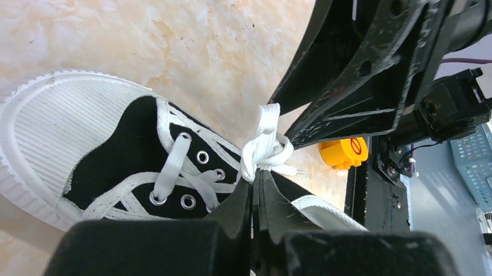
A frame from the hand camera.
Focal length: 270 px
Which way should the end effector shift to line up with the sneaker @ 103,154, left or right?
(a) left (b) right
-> (a) left
